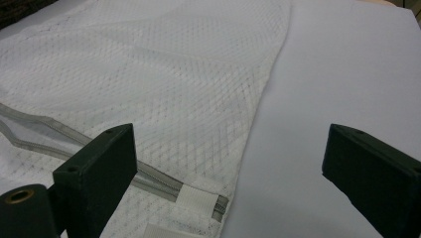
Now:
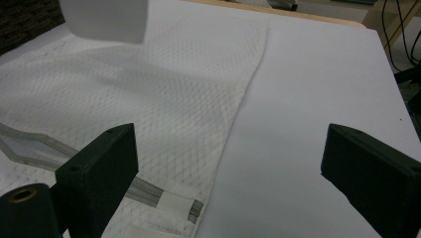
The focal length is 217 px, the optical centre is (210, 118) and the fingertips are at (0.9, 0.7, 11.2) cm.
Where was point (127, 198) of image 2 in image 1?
[143, 191]
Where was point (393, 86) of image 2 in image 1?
out of view
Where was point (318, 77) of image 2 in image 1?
[346, 61]
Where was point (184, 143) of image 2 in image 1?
[204, 130]
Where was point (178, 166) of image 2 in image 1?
[199, 156]
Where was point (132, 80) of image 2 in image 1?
[144, 59]
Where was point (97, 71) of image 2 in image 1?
[105, 49]
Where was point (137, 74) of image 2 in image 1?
[149, 53]
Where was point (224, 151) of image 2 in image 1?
[249, 140]
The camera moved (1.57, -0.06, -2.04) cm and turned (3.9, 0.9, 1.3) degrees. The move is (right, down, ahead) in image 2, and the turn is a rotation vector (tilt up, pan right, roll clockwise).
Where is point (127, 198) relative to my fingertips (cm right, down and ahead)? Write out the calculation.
In image 1: (143, 191)
Lens distortion: small
With the camera's turn undone = (143, 191) rotated by (-3.9, -0.9, -1.3) degrees = (139, 210)
Shift in x = 139 − 127 = 12 px
Pixels from centre = 139 − 210 = -71 px
Depth = (focal length × move right − pixels from centre × move ahead) / shift = (217 × 1.57 − (-71) × (-2.04)) / 12 = (340.69 − 144.84) / 12 = 195.85 / 12 = 16.3 cm
Right of the camera = (x − centre x) × depth / focal length = (127 − 210) × 16.3 / 217 = -6.2 cm
Down from the camera = (y − centre y) × depth / focal length = (198 − 118) × 16.3 / 217 = 6.0 cm
Offset = (right, down, depth) − fingertips = (-6.2, 6.0, 16.3) − (0.9, 0.7, 11.2) = (-7.1, 5.3, 5.1) cm
Between the fingers? no
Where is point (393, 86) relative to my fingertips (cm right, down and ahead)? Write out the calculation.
In image 1: out of view, so can't triangulate
Estimated depth ≈ 24.3 cm
Right of the camera ≈ 20.8 cm
Down from the camera ≈ -3.6 cm
Offset = (right, down, depth) − fingertips = (20.8, -3.6, 24.3) − (0.9, 0.7, 11.2) = (19.9, -4.3, 13.1) cm
Between the fingers? no
